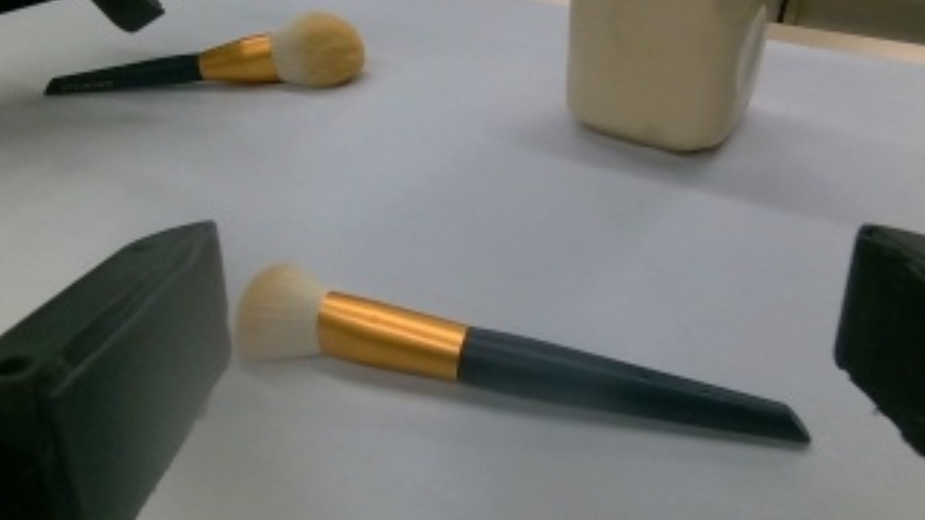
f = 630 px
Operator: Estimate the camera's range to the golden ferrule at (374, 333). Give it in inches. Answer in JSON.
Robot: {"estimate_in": 7.6}
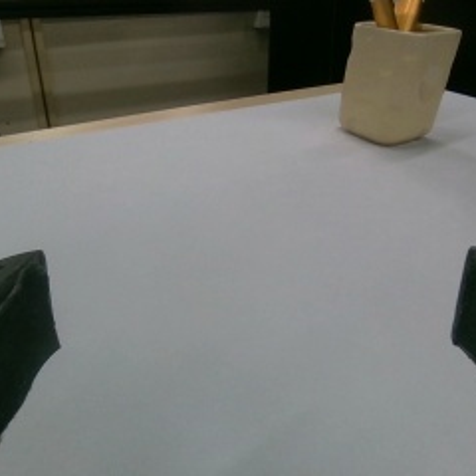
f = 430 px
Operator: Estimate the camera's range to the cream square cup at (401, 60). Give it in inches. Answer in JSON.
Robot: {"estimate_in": 15.6}
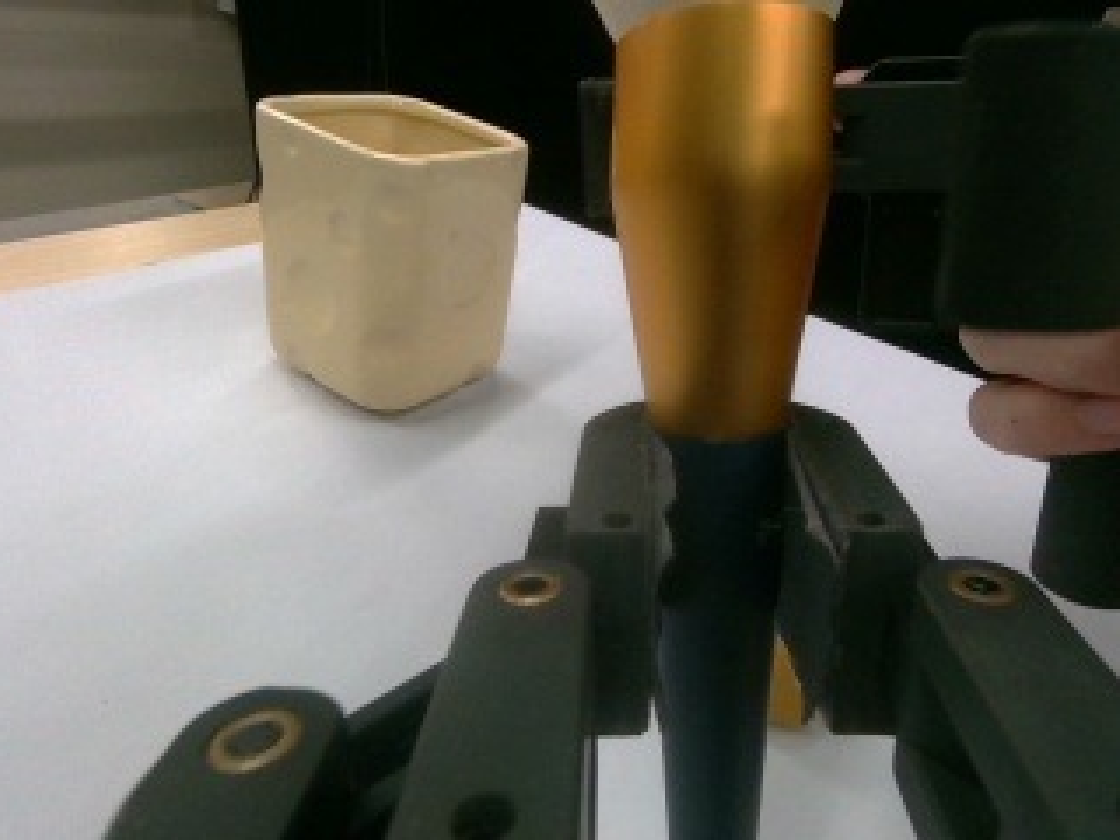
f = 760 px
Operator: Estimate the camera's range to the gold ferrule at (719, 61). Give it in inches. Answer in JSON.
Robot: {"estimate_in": 2.7}
